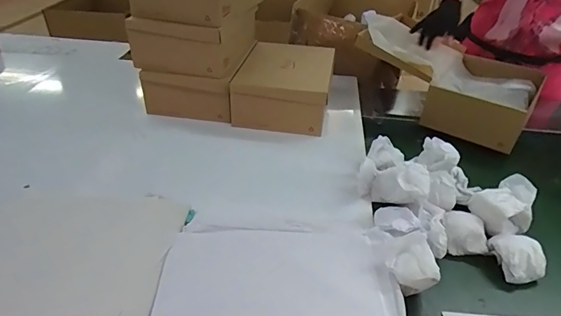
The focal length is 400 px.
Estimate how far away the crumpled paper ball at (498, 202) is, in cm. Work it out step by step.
Opposite edges: (467, 203), (533, 203)
Real span ≈ 13.7 cm
Apparent span = 533 − 467 = 66 px
Depth = focal length × real span / apparent span = 400 × 13.7 / 66 = 83.0 cm
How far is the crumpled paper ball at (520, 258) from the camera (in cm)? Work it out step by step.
Opposite edges: (491, 252), (544, 253)
Real span ≈ 9.9 cm
Apparent span = √((544 − 491)² + (253 − 252)²) = 53 px
Depth = focal length × real span / apparent span = 400 × 9.9 / 53 = 74.7 cm
